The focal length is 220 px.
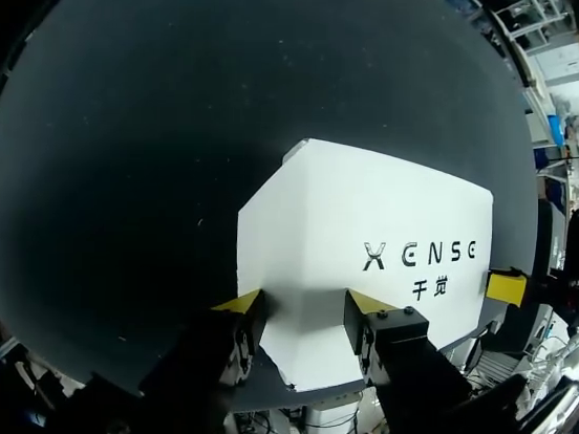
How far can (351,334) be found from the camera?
0.308 feet

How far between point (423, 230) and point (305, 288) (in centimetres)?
8.5

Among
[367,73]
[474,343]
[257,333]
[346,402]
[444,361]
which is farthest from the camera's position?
[474,343]

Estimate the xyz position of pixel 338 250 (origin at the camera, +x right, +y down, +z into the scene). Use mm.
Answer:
(25, 17, 113)

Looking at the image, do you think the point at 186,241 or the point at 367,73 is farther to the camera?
the point at 367,73

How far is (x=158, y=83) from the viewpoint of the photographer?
0.119 metres

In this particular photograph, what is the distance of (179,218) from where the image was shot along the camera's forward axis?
128 millimetres

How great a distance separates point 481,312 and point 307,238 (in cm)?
33.3

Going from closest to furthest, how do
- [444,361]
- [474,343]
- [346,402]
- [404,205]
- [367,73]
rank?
[444,361]
[404,205]
[367,73]
[346,402]
[474,343]

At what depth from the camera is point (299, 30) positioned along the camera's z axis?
5.62 inches

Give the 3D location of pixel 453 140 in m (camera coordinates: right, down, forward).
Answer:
(0.181, -0.086, 0.186)

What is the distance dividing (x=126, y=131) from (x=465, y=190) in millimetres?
263

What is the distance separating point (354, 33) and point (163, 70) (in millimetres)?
178

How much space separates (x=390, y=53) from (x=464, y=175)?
6.21 inches

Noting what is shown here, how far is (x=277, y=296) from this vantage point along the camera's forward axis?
0.383ft

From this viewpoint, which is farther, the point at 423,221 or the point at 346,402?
the point at 346,402

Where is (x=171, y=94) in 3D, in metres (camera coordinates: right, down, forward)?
(-0.085, -0.085, 0.123)

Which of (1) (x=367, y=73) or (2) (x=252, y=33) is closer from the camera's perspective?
(2) (x=252, y=33)

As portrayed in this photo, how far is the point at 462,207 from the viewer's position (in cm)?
13.7

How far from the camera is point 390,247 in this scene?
0.120 metres

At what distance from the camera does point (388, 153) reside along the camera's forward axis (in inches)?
6.41

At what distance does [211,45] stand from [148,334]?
0.224 m

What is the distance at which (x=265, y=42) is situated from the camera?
0.448 feet
